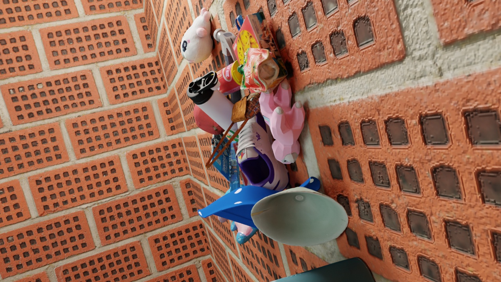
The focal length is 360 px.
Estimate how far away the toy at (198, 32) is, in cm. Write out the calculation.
Edge pixels: (202, 8), (206, 58)
Actual size ≈ 16.3 cm
Size in the image = √((206 - 202)² + (58 - 8)²) = 50 px
Depth = focal length × actual size / size in the image = 360 × 16.3 / 50 = 117.4 cm
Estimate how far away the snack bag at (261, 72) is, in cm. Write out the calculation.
Edge pixels: (258, 48), (258, 92)
Actual size ≈ 8.9 cm
Size in the image = 92 - 48 = 44 px
Depth = focal length × actual size / size in the image = 360 × 8.9 / 44 = 72.8 cm
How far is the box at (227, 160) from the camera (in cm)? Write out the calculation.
Edge pixels: (215, 134), (229, 192)
Actual size ≈ 18.2 cm
Size in the image = √((229 - 215)² + (192 - 134)²) = 60 px
Depth = focal length × actual size / size in the image = 360 × 18.2 / 60 = 109.2 cm
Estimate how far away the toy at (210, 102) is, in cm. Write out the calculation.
Edge pixels: (195, 79), (222, 132)
Actual size ≈ 17.9 cm
Size in the image = √((222 - 195)² + (132 - 79)²) = 59 px
Depth = focal length × actual size / size in the image = 360 × 17.9 / 59 = 109.2 cm
